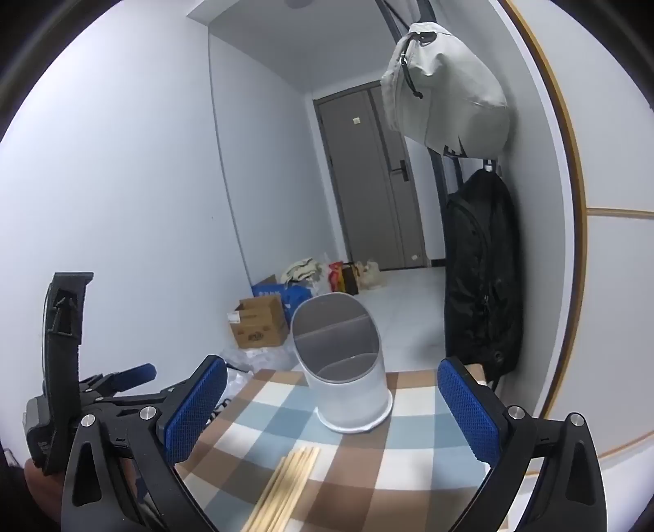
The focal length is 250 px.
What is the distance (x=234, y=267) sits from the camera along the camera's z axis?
1385 millimetres

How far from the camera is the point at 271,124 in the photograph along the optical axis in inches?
68.64

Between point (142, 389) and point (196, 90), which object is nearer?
point (142, 389)

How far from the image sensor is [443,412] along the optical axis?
0.982ft

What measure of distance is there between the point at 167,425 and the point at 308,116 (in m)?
2.975

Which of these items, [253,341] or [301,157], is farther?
[301,157]

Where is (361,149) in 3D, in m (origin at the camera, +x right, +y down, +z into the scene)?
(0.291, -1.400, 2.304)

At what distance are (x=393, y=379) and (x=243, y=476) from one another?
11.34 inches

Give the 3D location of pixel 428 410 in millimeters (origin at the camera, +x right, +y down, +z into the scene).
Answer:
(138, 181, 313)

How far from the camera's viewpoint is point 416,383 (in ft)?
1.237

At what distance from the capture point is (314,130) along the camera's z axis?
2.360 metres

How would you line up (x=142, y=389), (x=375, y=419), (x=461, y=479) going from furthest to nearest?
(x=142, y=389) → (x=375, y=419) → (x=461, y=479)

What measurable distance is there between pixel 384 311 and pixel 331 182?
5.135ft

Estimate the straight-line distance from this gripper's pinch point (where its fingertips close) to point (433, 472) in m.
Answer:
0.226

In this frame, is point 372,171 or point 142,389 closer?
point 142,389

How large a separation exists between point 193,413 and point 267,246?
5.524 ft

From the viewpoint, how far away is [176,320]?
39.31 inches

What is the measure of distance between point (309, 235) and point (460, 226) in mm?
1884

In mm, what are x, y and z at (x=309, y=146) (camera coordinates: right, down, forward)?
(-253, -1433, 2309)

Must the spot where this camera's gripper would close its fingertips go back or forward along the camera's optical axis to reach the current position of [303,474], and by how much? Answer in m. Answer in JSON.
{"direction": "forward", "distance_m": 0.119}

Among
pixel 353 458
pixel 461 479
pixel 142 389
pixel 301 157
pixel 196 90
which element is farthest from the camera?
pixel 301 157

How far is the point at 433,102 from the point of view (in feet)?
0.957

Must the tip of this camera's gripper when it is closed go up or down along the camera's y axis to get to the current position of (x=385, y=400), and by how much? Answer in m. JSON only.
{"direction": "down", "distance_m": 0.125}

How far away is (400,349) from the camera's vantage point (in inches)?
47.88

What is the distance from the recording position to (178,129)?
973 mm

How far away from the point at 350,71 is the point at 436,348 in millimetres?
2697

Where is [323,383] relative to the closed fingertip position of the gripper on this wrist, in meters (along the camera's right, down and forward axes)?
(-0.013, 0.078, 0.149)
